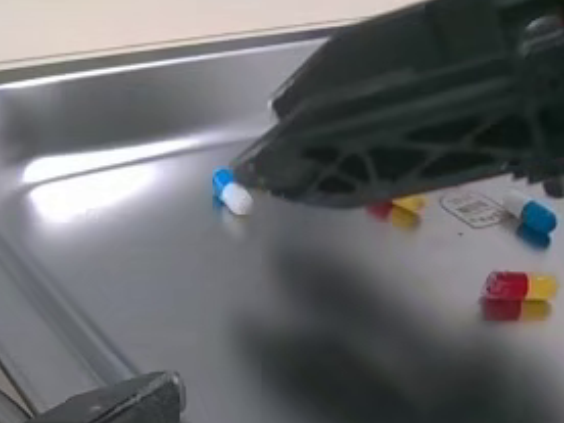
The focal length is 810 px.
* **depth of the spot at column 385, row 381:** 0.18 m
* **viewer distance to the spot at column 176, row 403:** 0.10 m
* **the spot at column 31, row 276 to the spot at column 334, row 154 straight line:** 0.08 m
* **the spot at column 31, row 276 depth (from camera):** 0.20 m
